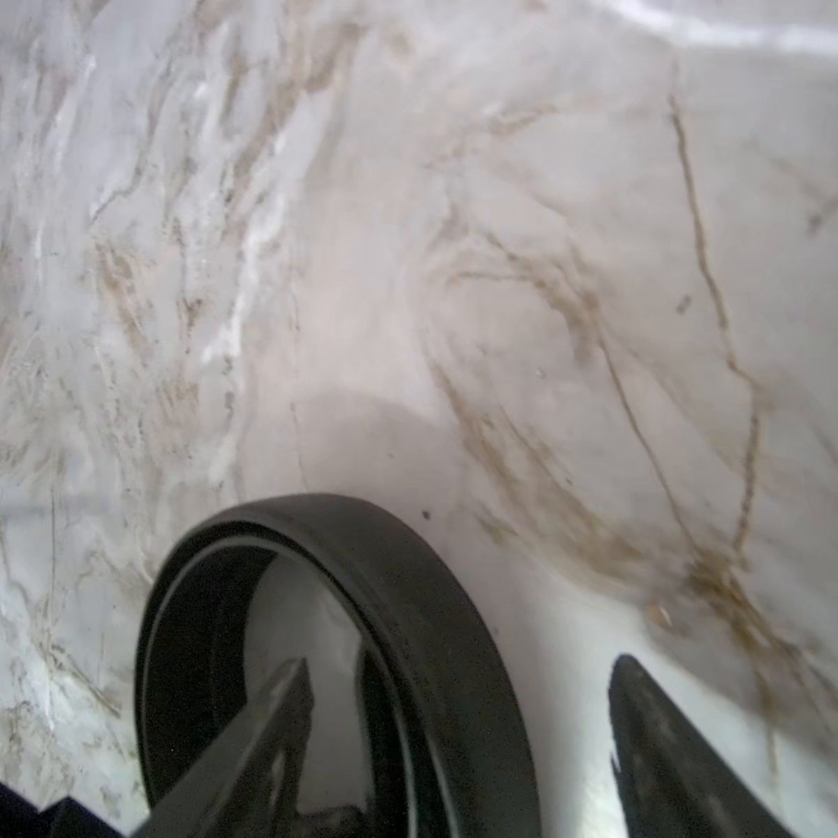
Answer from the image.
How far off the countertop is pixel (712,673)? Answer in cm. ~0.0 centimetres
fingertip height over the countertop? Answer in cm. ~3.0 centimetres
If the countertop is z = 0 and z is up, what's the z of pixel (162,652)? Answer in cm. ~3.0 centimetres
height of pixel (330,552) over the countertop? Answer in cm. ~3.1 centimetres
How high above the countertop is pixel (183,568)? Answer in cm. ~3.3 centimetres
